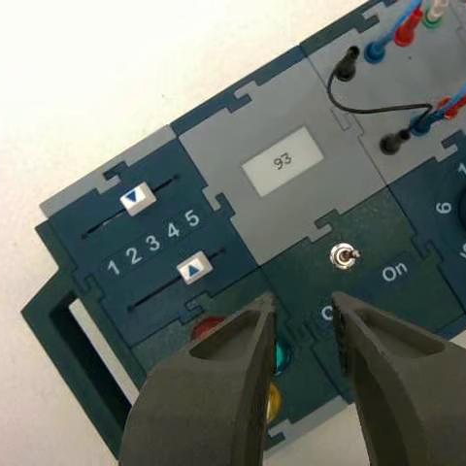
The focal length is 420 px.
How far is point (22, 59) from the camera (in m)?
0.345
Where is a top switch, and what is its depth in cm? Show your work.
Position in the image: (140, 198)
Edge pixels: (124, 208), (150, 191)
Span in the image = √((150 − 124)² + (208 − 191)²) = 31 px
True span ≈ 1.8 cm
Depth = focal length × true span ÷ span in the image = 420 × 1.8 ÷ 31 = 24.4 cm
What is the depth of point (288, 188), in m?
0.270
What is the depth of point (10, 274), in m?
0.348
